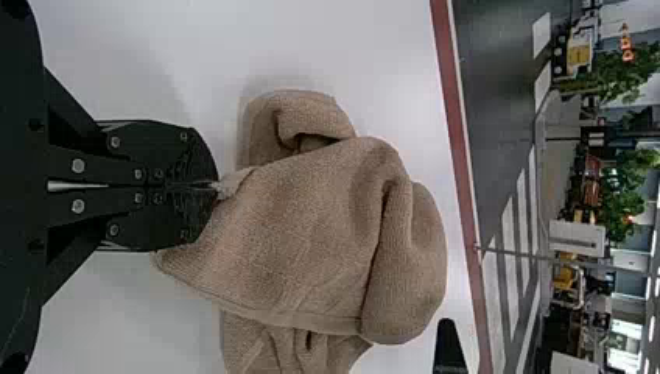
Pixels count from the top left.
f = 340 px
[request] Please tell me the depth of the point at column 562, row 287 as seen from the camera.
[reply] 7.40 m
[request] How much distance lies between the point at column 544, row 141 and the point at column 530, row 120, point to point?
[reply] 0.59 m
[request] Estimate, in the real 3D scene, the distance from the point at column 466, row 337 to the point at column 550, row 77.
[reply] 8.26 m
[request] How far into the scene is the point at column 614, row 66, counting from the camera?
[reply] 6.97 m
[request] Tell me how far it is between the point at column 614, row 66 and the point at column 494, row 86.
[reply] 5.30 m
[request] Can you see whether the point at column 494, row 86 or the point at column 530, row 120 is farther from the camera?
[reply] The point at column 530, row 120
